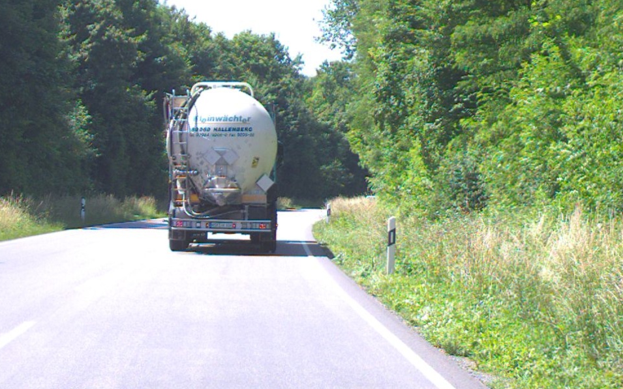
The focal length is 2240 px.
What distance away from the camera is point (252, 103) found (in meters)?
49.6

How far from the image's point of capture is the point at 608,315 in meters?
18.4

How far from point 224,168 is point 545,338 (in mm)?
28817

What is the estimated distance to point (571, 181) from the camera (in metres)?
43.5

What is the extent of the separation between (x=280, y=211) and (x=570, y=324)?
97.2ft

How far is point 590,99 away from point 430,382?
21.1m

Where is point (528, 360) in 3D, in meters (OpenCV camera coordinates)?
(1.83, 1.39, 18.83)

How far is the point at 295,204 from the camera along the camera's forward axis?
170 ft

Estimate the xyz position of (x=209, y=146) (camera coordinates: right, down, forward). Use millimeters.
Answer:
(-2256, -1050, 49478)

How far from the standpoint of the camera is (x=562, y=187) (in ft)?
143

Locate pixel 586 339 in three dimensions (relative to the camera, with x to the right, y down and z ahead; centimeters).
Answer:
(250, 131, 2031)

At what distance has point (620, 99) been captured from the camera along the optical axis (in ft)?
123

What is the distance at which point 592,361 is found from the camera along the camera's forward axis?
18340mm

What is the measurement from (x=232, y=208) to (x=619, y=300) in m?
32.9

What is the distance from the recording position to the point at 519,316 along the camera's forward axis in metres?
23.4

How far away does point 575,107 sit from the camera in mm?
41555
